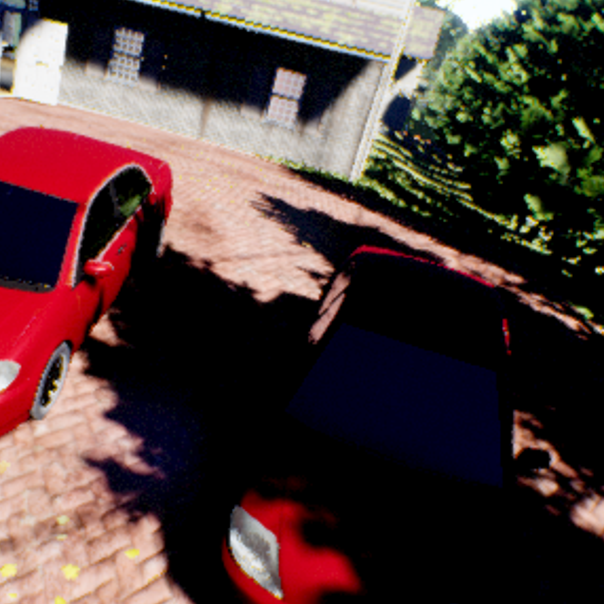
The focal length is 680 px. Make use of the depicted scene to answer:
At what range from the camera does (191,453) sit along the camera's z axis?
19.1 ft

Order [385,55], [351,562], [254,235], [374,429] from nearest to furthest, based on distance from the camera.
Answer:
[351,562] < [374,429] < [254,235] < [385,55]

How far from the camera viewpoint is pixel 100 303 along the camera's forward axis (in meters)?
6.38

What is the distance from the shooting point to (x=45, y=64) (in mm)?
18878

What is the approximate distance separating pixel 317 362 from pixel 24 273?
2.60m

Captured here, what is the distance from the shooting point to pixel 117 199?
6771 millimetres

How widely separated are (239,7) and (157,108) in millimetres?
3916

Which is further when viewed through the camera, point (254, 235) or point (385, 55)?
point (385, 55)

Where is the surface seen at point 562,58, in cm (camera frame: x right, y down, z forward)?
(917, -873, 2612)

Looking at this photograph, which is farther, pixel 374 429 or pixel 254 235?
pixel 254 235

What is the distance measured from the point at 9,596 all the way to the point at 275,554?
180 centimetres

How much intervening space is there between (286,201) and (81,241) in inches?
307

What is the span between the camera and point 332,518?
4.31 m

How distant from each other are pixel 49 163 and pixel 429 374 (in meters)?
4.10

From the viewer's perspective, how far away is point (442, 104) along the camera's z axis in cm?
7445

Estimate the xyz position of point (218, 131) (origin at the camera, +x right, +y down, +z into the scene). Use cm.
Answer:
(-264, -512, 2051)

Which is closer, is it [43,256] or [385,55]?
[43,256]

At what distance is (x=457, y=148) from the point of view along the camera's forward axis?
42658 mm

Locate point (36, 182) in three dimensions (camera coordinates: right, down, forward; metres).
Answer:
(-2.50, -1.11, 6.11)

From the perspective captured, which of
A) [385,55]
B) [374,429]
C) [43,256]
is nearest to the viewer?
[374,429]

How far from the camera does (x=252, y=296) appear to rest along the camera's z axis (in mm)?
8640

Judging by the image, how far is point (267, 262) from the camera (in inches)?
383

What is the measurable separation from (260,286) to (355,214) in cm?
564
